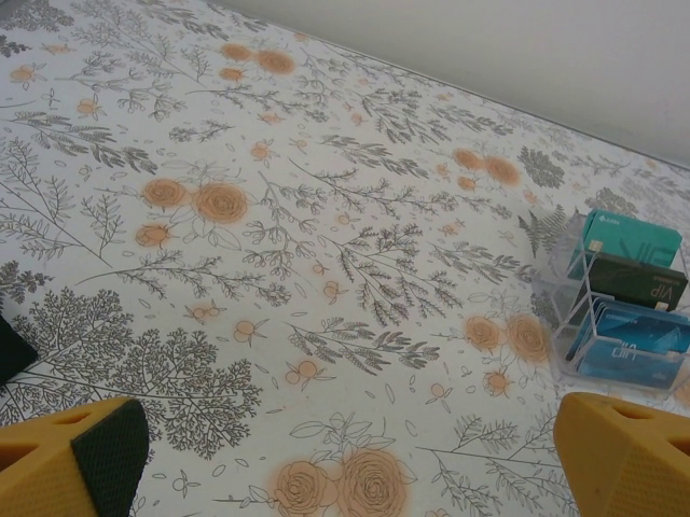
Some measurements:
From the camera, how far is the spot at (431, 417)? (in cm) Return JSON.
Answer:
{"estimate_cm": 27.5}
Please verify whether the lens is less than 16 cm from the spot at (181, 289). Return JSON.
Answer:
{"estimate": false}
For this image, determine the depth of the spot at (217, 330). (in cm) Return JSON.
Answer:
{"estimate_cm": 26.8}
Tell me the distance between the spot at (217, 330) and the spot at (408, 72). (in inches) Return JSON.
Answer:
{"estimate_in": 15.4}
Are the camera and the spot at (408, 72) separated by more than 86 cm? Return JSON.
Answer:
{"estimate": false}
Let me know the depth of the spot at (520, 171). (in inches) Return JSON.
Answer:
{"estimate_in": 18.0}
